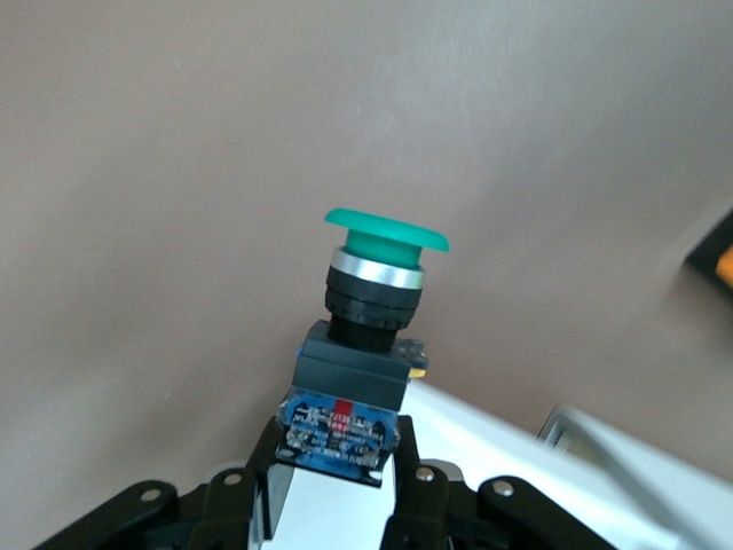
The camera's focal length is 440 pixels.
1. What is the direct line distance between the green push button at (384, 282) and the point at (611, 262) in mm? Just the number.
263
2. Which of the green push button at (384, 282) and the point at (616, 56) is the camera farther from?
point at (616, 56)
3. Which is more close to camera, the point at (322, 21) or the point at (385, 266)?
point at (385, 266)
4. How far from the camera would you say the point at (41, 193) is in mm? Just the number.
318
5. How far off is the point at (8, 336) from whoever took this picture in mm? Just the number.
332
6. How far back from the lens is the point at (84, 400) in mm? Just the number.
338
7. What's the range from the camera to the point at (611, 262) in mm? Just the number.
318
